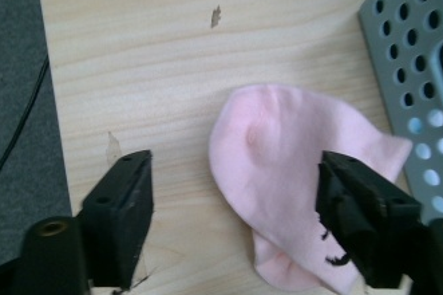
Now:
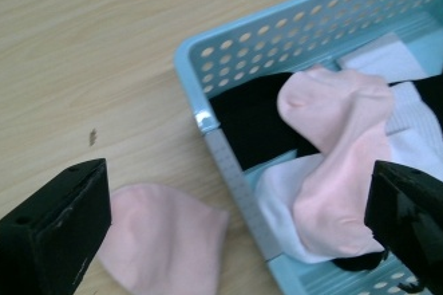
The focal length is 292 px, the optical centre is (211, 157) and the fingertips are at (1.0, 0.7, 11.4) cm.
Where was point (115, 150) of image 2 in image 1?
[243, 41]
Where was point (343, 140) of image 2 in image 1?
out of view
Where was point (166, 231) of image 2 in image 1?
[307, 151]
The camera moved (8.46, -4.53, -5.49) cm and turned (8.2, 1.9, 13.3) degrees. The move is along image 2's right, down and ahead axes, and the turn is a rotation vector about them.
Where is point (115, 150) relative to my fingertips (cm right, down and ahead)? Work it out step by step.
Match in image 1: (243, 41)
Lens distortion: small
With the camera's turn undone = (243, 41) rotated by (-8.2, -1.9, -13.3) degrees = (211, 84)
Parallax in x = 211 − 115 = 96 px
Pixels from centre = 211 − 211 = 0 px
Depth = (focal length × move right − pixels from centre × move ahead) / parallax = (292 × 8.46 − 0 × (-5.49)) / 96 = (2470.32 − 0) / 96 = 2470.32 / 96 = 25.7 cm
Right of the camera = (x − centre x) × depth / focal length = (115 − 211) × 25.7 / 292 = -8.4 cm
Down from the camera = (y − centre y) × depth / focal length = (150 − 157) × 25.7 / 292 = -0.6 cm
From the fingertips = (right, down, depth) − fingertips = (-8.4, -0.6, 25.7) − (1.0, 0.7, 11.4) = (-9.4, -1.3, 14.3) cm
Between the fingers? no
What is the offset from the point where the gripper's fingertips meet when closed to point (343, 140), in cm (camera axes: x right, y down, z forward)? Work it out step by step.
Match in image 1: out of view, so can't triangulate
Depth by eye ≈ 22.4 cm
Right of the camera = (x − centre x) × depth / focal length = (343 − 211) × 22.4 / 292 = 10.1 cm
Down from the camera = (y − centre y) × depth / focal length = (140 − 157) × 22.4 / 292 = -1.3 cm
From the fingertips = (right, down, depth) − fingertips = (10.1, -1.3, 22.4) − (1.0, 0.7, 11.4) = (9.1, -2.0, 11.0) cm
Between the fingers? no
